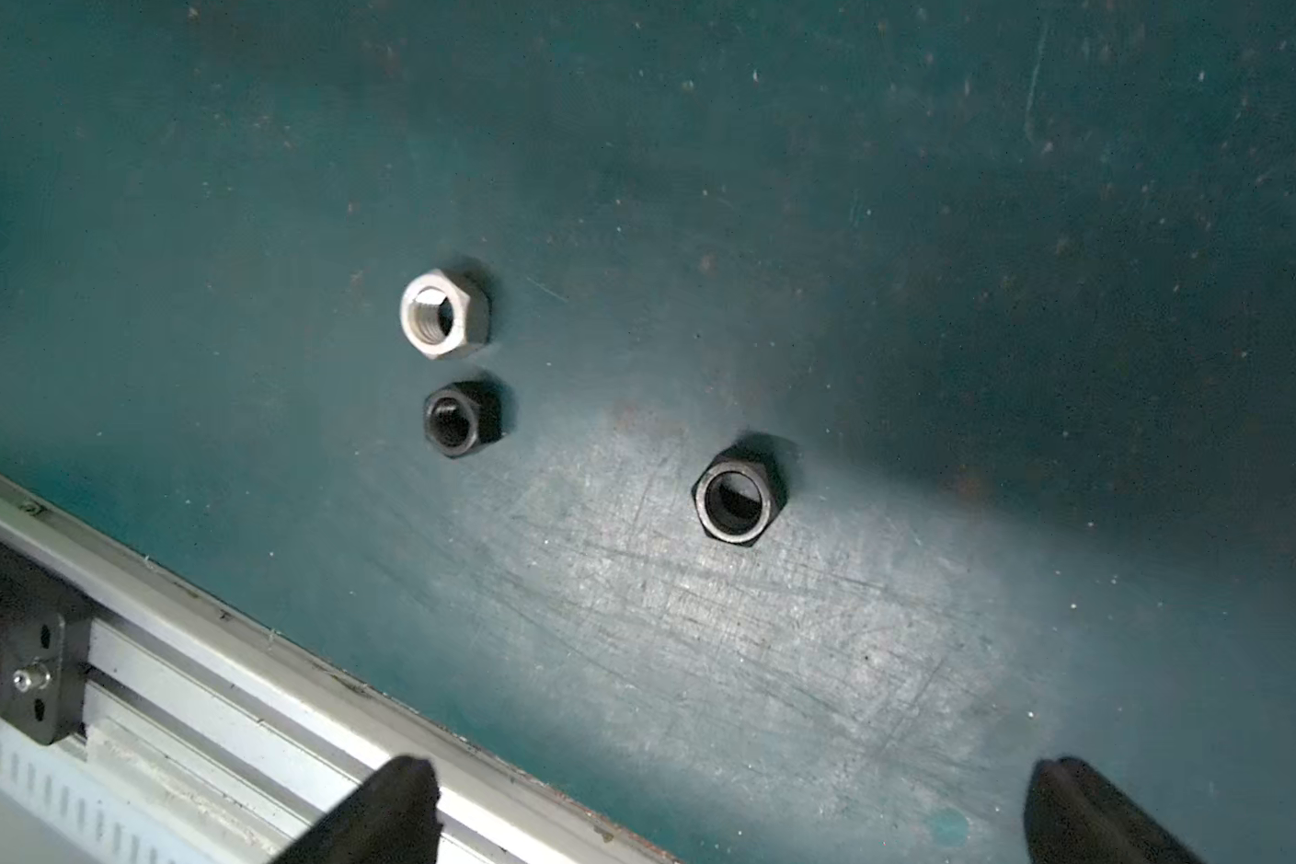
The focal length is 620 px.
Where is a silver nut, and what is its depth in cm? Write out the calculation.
Pixel: (441, 302)
Edge pixels: (400, 314), (487, 314)
Size in the image = 487 − 400 = 87 px
Actual size ≈ 2.8 cm
Distance from the camera = focal length × actual size ÷ size in the image = 620 × 2.8 ÷ 87 = 20.0 cm
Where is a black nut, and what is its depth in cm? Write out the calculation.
Pixel: (465, 405)
Edge pixels: (425, 430), (499, 406)
Size in the image = √((499 − 425)² + (430 − 406)²) = 78 px
Actual size ≈ 2.5 cm
Distance from the camera = focal length × actual size ÷ size in the image = 620 × 2.5 ÷ 78 = 19.9 cm
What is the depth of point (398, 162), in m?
0.20
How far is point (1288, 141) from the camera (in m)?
0.14
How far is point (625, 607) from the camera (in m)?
0.20
